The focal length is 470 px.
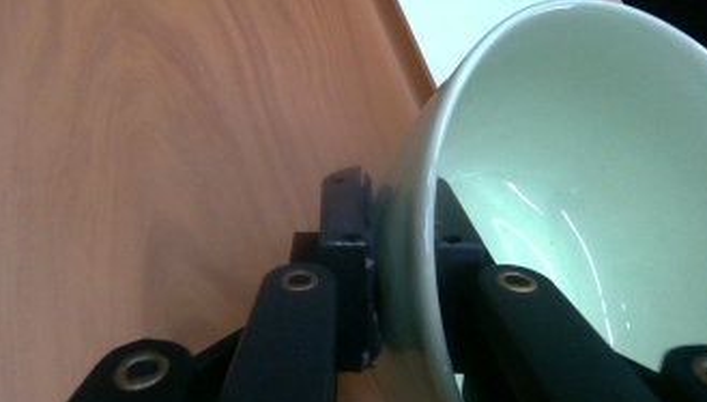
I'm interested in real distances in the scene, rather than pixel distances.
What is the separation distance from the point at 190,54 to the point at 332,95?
2.59 inches

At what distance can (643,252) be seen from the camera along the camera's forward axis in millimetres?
138

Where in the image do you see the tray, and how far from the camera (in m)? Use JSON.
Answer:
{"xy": [93, 123], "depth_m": 0.164}

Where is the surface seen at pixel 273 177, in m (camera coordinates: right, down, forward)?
(-0.033, -0.010, 0.191)

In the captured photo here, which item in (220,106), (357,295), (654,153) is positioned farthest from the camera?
(220,106)

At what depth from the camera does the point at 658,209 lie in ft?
0.430

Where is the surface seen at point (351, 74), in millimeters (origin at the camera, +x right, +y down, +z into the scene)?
(-1, -63, 230)

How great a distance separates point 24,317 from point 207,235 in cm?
6.0

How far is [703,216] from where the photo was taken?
0.120 meters

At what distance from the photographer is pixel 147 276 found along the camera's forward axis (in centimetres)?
15.6

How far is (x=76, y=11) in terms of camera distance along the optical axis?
0.174 metres

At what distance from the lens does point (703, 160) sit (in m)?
0.114

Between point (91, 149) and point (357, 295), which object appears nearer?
point (357, 295)

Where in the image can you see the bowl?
(589,196)

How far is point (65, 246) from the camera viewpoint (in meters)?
0.147

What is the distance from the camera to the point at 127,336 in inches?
5.79

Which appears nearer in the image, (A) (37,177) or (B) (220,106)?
(A) (37,177)

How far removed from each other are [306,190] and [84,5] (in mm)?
114

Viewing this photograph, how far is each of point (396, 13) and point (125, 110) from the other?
15.1 centimetres
